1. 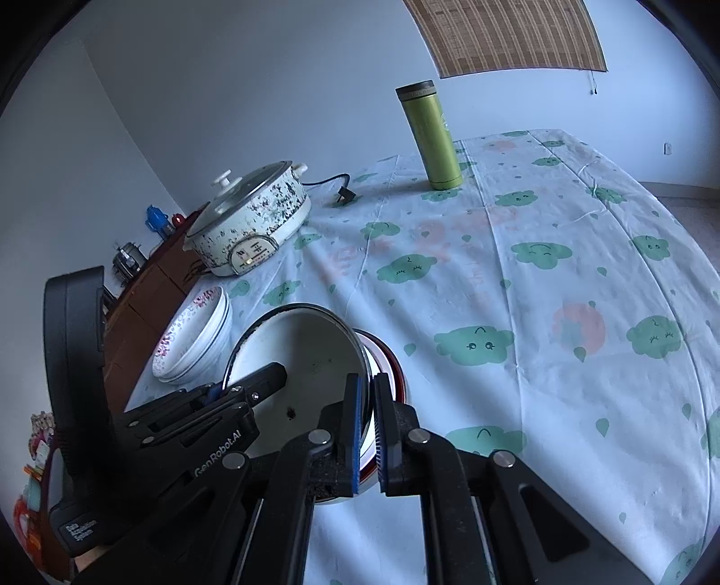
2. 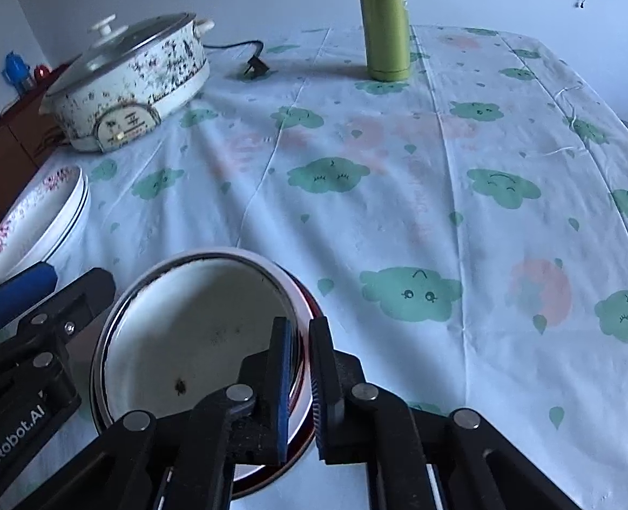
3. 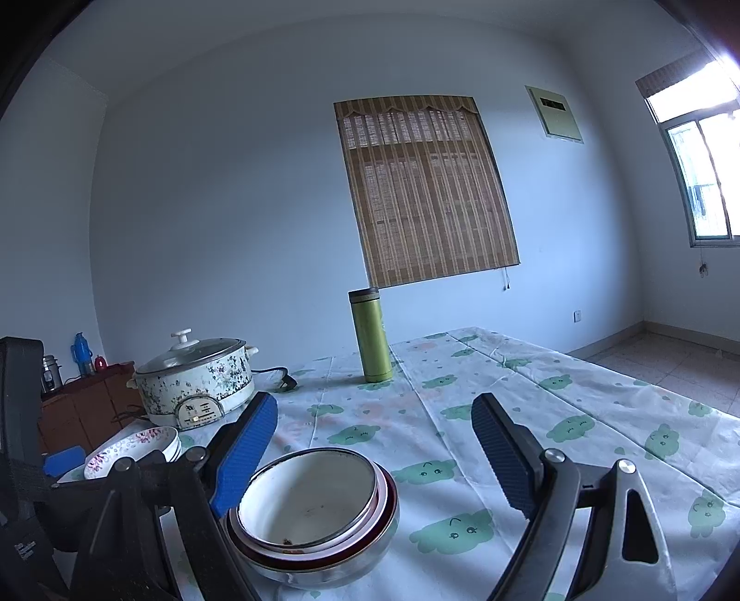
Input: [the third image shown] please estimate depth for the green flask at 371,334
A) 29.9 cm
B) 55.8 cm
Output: B)
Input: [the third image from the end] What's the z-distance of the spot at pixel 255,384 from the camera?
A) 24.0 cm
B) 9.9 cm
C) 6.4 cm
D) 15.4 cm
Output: D)
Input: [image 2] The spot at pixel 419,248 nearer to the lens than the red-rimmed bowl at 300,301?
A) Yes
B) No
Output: B)
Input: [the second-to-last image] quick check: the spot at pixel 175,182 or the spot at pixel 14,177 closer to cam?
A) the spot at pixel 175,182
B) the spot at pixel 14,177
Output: A)
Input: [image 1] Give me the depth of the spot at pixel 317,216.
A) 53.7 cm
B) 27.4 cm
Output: A)
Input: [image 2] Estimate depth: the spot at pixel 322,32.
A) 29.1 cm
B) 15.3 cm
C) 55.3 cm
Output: C)
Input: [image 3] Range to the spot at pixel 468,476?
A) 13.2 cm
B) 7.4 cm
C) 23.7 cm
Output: C)
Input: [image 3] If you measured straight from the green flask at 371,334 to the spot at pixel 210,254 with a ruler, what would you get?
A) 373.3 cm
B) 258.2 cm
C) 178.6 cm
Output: C)
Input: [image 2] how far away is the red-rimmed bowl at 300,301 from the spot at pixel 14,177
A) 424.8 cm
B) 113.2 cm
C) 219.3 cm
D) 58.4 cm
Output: C)
